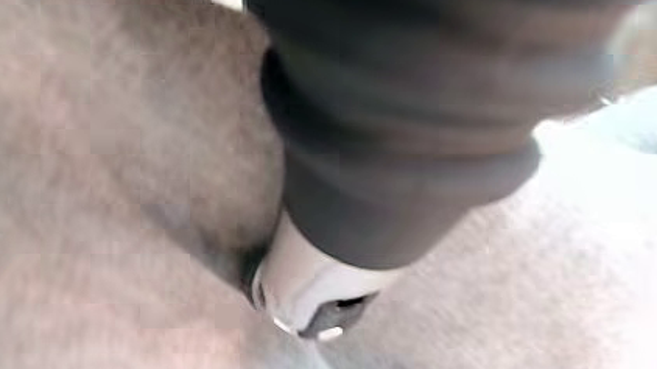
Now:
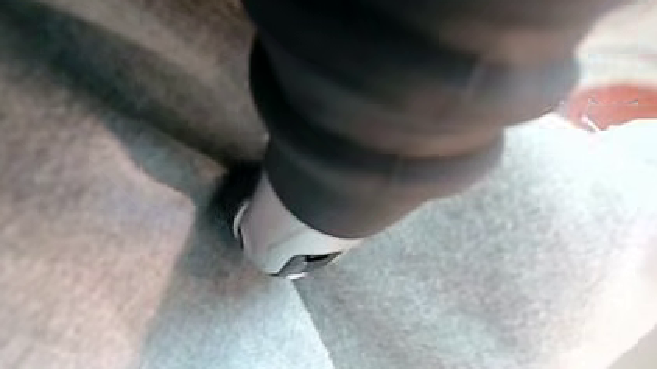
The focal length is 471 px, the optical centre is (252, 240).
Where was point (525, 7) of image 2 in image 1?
on the gripper
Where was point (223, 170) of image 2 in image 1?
moved
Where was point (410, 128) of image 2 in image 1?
on the gripper
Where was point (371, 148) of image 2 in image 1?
on the gripper
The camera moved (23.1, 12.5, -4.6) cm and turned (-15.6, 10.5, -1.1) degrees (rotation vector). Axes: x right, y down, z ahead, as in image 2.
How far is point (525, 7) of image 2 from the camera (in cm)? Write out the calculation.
Match in image 1: it moves with the camera, so can't triangulate
Depth by eye ≈ 4.8 cm
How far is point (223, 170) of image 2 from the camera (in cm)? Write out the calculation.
Match in image 1: it moved, so can't triangulate
Depth by eye ≈ 9.8 cm
